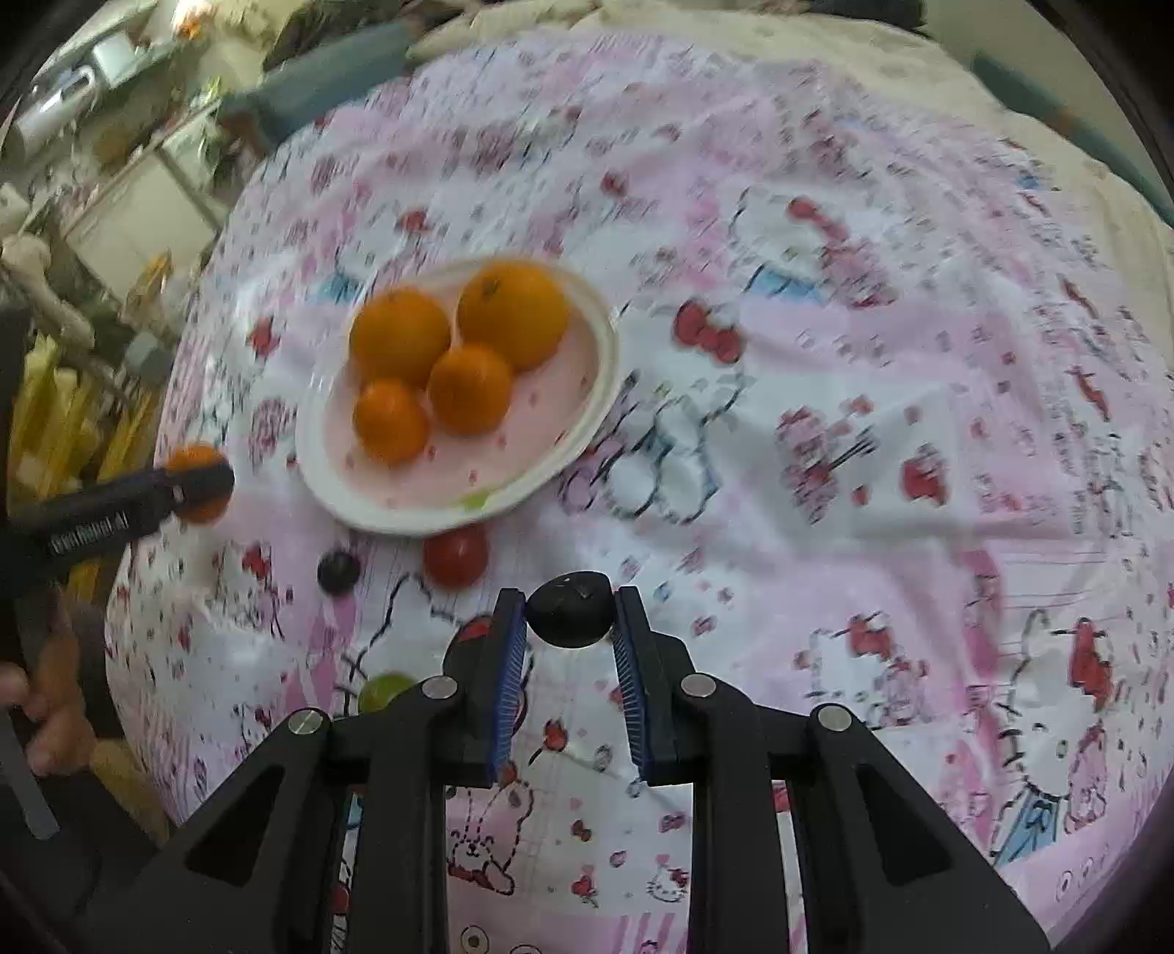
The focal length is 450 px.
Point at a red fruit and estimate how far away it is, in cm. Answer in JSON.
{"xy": [458, 555], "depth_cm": 19.6}
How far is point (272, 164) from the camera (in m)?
0.325
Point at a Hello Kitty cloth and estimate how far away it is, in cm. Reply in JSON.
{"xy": [878, 461], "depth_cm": 18.1}
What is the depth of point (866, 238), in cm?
23.7
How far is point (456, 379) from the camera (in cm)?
21.6
